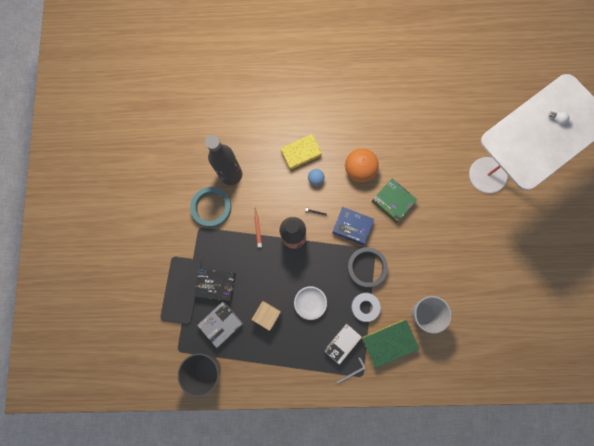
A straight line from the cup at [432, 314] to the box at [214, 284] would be 53 centimeters long.
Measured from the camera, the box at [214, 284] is 108 centimeters away.
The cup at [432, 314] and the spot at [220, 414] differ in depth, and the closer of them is the cup at [432, 314].
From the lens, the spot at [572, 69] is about 119 centimeters away.
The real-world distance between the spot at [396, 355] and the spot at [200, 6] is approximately 107 centimeters.
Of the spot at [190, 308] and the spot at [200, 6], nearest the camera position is the spot at [190, 308].
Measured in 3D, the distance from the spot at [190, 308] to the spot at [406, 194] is 60 centimeters.
